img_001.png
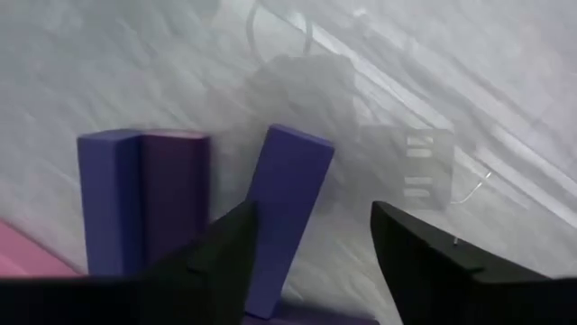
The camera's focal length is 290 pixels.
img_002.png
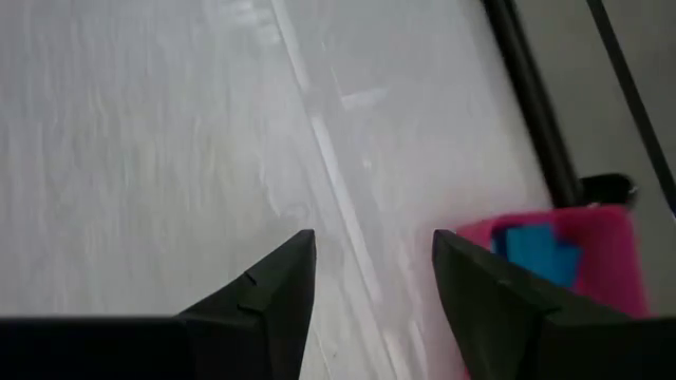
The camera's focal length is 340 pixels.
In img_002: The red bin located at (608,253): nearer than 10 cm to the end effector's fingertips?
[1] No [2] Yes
1
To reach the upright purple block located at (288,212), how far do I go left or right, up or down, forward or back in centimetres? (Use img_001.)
1.1 cm to the left / 0.2 cm up / 0.4 cm back
